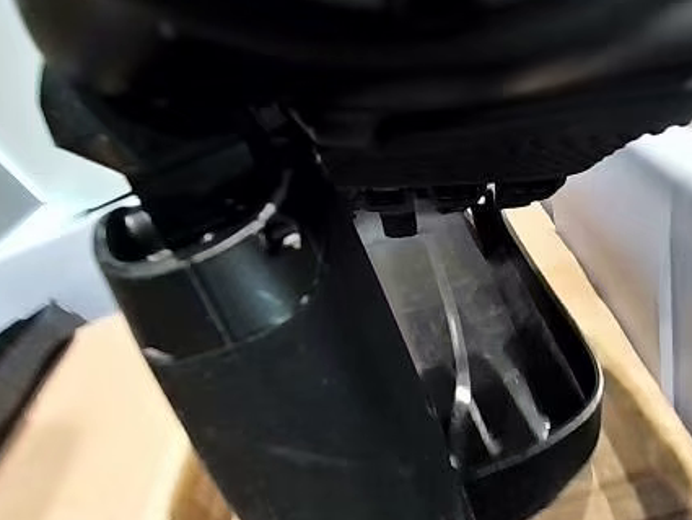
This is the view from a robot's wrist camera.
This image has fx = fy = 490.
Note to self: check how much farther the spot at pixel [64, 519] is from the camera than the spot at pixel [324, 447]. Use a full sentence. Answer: The offset in depth of the spot at pixel [64, 519] relative to the spot at pixel [324, 447] is 6.9in.
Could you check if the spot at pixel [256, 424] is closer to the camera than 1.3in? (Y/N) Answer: N
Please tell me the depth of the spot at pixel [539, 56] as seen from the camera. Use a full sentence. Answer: Along the camera's viewing axis, the spot at pixel [539, 56] is 1.9in out.
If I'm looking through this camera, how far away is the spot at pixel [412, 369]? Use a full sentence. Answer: From the viewpoint of this photo, the spot at pixel [412, 369] is 2.8in away.
